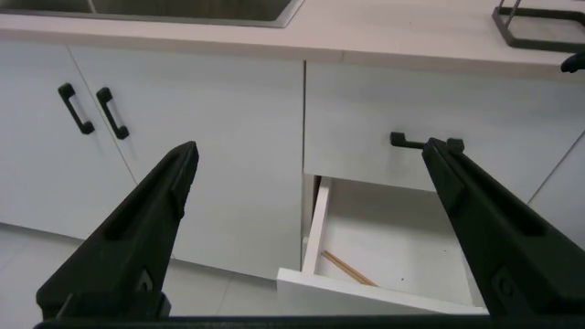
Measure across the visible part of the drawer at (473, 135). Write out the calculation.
True span ≈ 37.9 cm
Opposite edges: (305, 122), (572, 144)
Span in the image = sqrt((572 - 305)^2 + (144 - 122)^2) = 268 px
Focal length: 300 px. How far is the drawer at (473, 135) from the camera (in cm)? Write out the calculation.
Depth = focal length * true span / span in the image = 300 * 37.9 / 268 = 42.4 cm
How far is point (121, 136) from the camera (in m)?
0.568
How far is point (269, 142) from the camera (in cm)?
52.2
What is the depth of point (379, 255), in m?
0.625
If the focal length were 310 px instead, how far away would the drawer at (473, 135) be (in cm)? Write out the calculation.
Depth = focal length * true span / span in the image = 310 * 37.9 / 268 = 43.8 cm
